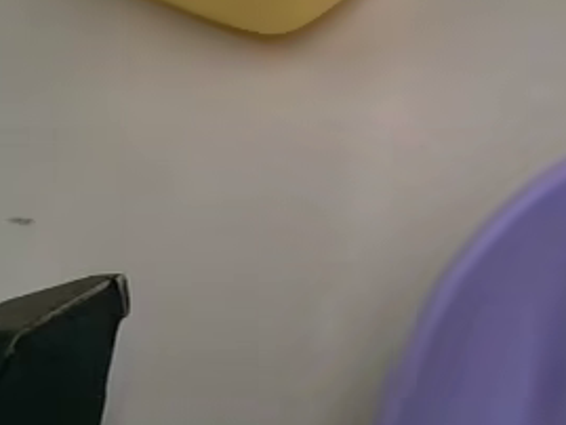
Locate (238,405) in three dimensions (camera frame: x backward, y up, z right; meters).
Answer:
(-0.144, -0.033, -0.007)

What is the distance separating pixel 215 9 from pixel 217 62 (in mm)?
13

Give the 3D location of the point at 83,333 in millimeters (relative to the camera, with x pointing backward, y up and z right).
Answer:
(-91, -13, -21)

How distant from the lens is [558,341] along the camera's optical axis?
0.399 ft

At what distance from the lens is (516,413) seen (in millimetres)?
122

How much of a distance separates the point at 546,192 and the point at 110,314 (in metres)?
0.06

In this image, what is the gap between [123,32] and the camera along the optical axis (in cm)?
19.9

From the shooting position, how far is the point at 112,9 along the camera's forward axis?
20.2 cm

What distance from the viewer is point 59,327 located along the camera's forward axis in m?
0.09

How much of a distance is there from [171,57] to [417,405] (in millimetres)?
114

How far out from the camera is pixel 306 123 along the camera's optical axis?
18.1 centimetres

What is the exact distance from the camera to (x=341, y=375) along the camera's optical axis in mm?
146

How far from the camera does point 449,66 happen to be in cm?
18.6

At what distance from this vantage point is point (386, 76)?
0.19 metres

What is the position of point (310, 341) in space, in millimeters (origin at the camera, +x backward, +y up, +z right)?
(-151, -24, 5)

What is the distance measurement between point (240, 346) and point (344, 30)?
0.08m
